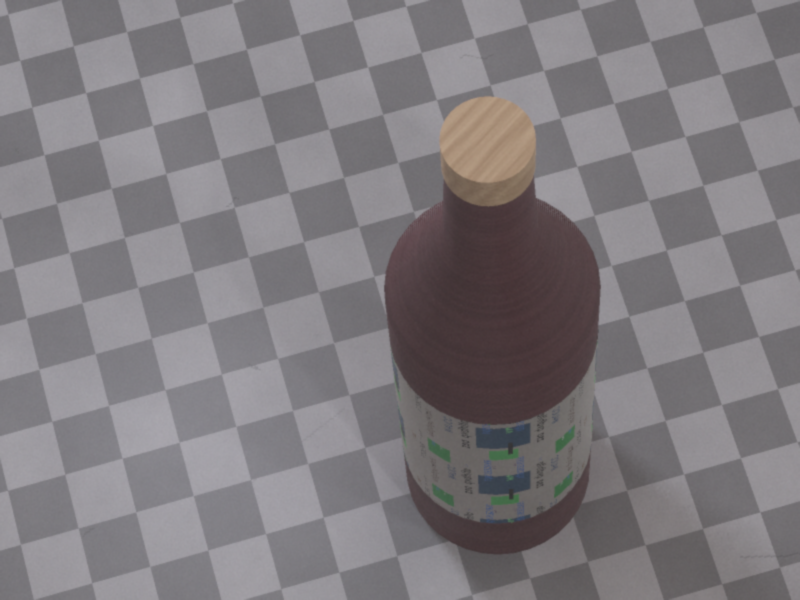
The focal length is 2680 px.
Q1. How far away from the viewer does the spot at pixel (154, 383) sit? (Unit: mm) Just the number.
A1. 1132

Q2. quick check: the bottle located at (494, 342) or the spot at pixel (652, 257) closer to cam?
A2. bottle located at (494, 342)

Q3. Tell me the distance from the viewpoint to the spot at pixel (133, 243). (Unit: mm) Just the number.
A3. 1159

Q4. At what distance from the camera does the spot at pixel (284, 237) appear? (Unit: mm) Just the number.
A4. 1157

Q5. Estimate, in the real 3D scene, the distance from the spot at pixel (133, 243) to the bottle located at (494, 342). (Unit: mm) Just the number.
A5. 291

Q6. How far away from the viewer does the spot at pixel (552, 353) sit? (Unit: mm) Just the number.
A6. 922

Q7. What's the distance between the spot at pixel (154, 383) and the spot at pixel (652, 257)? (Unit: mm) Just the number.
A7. 218

